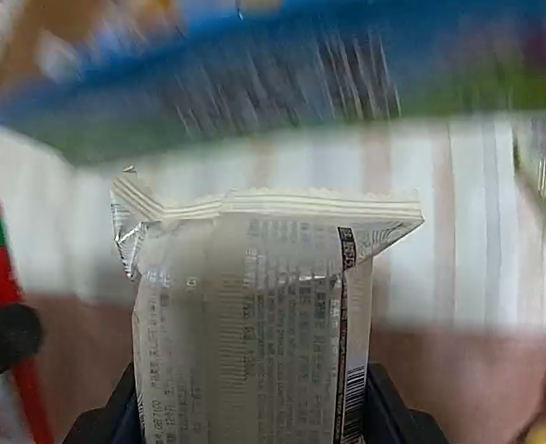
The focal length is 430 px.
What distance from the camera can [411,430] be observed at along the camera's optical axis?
0.273 feet

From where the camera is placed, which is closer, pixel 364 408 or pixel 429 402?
pixel 364 408

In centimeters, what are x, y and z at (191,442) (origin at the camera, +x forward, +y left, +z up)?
(8.9, 1.8, -4.9)

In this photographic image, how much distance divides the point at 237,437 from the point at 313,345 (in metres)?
0.027

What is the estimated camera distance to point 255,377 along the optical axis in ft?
0.296

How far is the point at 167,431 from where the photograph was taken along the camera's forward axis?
0.089 meters

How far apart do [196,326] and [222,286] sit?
0.033 feet

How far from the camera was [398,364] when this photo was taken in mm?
253

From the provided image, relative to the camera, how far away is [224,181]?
1.072ft

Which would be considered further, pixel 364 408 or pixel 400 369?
pixel 400 369

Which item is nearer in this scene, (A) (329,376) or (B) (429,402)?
(A) (329,376)

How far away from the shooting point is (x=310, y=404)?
3.60 inches

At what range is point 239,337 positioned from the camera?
0.091 metres

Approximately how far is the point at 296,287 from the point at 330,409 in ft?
0.096

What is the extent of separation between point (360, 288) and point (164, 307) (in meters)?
0.044

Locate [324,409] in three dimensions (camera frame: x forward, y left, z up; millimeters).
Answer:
(92, -12, -42)

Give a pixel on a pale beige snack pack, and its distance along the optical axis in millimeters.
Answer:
(258,366), 90 millimeters

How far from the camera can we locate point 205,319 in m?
0.091
